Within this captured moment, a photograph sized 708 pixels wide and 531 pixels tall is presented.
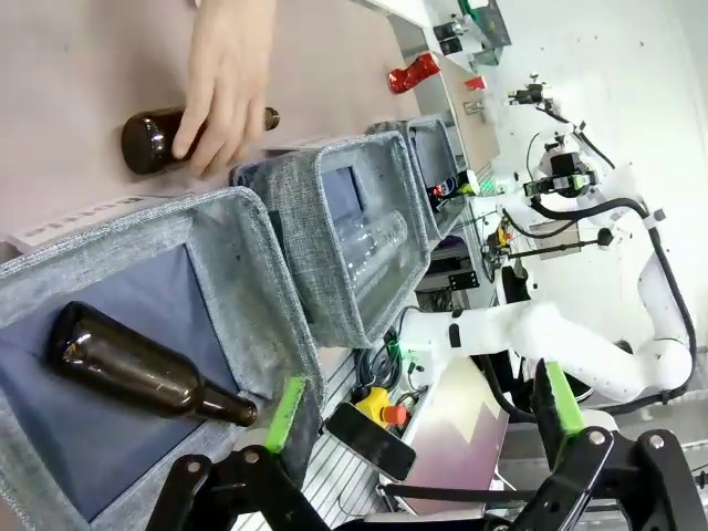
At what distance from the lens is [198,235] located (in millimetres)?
349

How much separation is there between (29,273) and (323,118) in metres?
0.487

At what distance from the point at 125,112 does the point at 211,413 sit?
274 mm

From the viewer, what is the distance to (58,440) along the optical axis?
214 millimetres

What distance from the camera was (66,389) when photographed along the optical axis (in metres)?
0.230

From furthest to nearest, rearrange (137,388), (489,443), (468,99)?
(468,99) → (489,443) → (137,388)

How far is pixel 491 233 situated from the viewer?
6.719 feet

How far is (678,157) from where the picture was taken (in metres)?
2.348

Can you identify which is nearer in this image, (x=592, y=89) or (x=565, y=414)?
(x=565, y=414)

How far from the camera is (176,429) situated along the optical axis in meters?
0.308

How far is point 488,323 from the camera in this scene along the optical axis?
87.1 cm

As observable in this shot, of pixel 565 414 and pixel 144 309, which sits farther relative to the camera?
pixel 144 309

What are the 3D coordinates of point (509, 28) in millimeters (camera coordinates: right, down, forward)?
(1257, -1973, 2665)

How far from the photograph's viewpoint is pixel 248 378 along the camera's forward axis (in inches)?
14.89

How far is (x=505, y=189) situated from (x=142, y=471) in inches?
82.07

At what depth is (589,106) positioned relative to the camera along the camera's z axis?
102.65 inches

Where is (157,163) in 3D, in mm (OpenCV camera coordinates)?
(-162, -89, 294)

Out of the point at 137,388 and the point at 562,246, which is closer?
the point at 137,388

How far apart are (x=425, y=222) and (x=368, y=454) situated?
15.72 inches

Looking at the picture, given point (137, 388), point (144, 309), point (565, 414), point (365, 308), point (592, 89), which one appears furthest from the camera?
point (592, 89)

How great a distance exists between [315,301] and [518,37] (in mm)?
3266

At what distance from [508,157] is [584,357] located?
266.7cm

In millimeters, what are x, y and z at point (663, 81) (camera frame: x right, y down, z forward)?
(2431, -1497, 2214)
